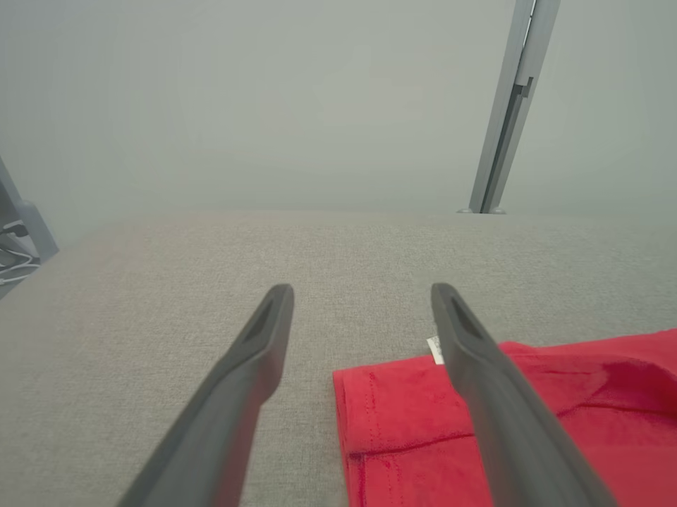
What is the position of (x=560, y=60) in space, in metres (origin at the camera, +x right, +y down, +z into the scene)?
(0.397, -0.349, 0.588)

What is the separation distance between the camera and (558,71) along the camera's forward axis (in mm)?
598

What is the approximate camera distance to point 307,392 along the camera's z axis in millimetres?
218

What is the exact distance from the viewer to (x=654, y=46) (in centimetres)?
55.8

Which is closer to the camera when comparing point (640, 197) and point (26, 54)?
point (26, 54)

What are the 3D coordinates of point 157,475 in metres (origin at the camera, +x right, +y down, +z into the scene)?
(-0.029, 0.035, 0.054)

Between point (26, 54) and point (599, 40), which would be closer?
point (599, 40)

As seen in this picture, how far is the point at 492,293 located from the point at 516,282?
0.112ft

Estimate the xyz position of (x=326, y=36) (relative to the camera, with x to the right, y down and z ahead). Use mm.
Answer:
(-20, -364, 591)

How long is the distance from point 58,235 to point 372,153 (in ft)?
2.412

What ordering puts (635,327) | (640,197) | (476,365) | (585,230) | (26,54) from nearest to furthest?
1. (476,365)
2. (635,327)
3. (585,230)
4. (26,54)
5. (640,197)

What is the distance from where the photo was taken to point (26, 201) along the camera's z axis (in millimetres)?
776

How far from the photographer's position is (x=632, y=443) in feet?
0.573

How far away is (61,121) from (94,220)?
21.0cm

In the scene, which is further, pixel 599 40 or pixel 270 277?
pixel 599 40

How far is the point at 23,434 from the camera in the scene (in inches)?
8.09

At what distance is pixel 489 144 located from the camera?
676 millimetres

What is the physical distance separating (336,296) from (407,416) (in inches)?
5.16

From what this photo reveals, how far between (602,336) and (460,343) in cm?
24.9

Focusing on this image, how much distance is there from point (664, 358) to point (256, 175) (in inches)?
27.07

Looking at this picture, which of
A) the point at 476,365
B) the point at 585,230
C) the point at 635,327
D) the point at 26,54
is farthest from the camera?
the point at 26,54

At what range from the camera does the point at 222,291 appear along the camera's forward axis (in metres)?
0.304

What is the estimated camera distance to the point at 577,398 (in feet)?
0.596
